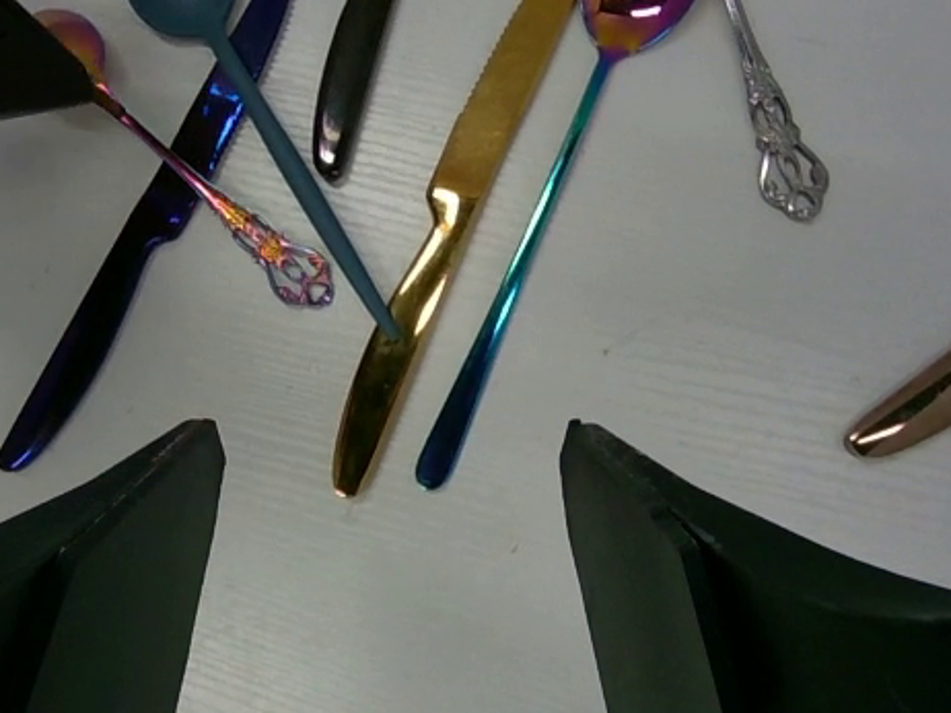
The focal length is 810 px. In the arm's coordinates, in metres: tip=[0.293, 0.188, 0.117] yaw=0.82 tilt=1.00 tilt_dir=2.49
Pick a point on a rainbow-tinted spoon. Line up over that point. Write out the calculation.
Rainbow-tinted spoon: pixel (299, 277)
Going straight down, the gripper lands at: (451, 437)
Error right in the image ≈ -0.050 m
Error up in the image ≈ 0.054 m
Image right, in the arm's axes = (cos(yaw), sin(yaw)) = (cos(0.82), sin(0.82)) = (0.682, 0.731)
Image up, in the arm's axes = (-sin(yaw), cos(yaw)) = (-0.731, 0.682)
Move = error right · image right + error up · image up = -0.050 · (0.682, 0.731) + 0.054 · (-0.731, 0.682) = (-0.074, 0.000) m
Target = tip + move = (0.293, 0.188) + (-0.074, 0.000) = (0.219, 0.188) m
Length of the move = √((-0.074)² + 0.000²) = 0.074 m
Lined up before the move (within 0.02 m)? 0.074 ≥ 0.02, so no
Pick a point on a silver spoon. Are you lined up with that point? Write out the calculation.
Silver spoon: pixel (793, 176)
Going straight down, the gripper lands at: (451, 437)
Error right in the image ≈ 0.109 m
Error up in the image ≈ 0.080 m
Image right, in the arm's axes = (cos(yaw), sin(yaw)) = (cos(0.82), sin(0.82)) = (0.682, 0.731)
Image up, in the arm's axes = (-sin(yaw), cos(yaw)) = (-0.731, 0.682)
Move = error right · image right + error up · image up = 0.109 · (0.682, 0.731) + 0.080 · (-0.731, 0.682) = (0.016, 0.134) m
Target = tip + move = (0.293, 0.188) + (0.016, 0.134) = (0.309, 0.322) m
Length of the move = √(0.016² + 0.134²) = 0.135 m
Lined up (within 0.02 m)? 0.135 ≥ 0.02, so no
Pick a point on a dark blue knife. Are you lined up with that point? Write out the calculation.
Dark blue knife: pixel (167, 205)
Going straight down, the gripper lands at: (451, 437)
Error right in the image ≈ -0.098 m
Error up in the image ≈ 0.082 m
Image right, in the arm's axes = (cos(yaw), sin(yaw)) = (cos(0.82), sin(0.82)) = (0.682, 0.731)
Image up, in the arm's axes = (-sin(yaw), cos(yaw)) = (-0.731, 0.682)
Move = error right · image right + error up · image up = -0.098 · (0.682, 0.731) + 0.082 · (-0.731, 0.682) = (-0.127, -0.016) m
Target = tip + move = (0.293, 0.188) + (-0.127, -0.016) = (0.166, 0.172) m
Length of the move = √((-0.127)² + (-0.016)²) = 0.128 m
Lined up (within 0.02 m)? 0.128 ≥ 0.02, so no
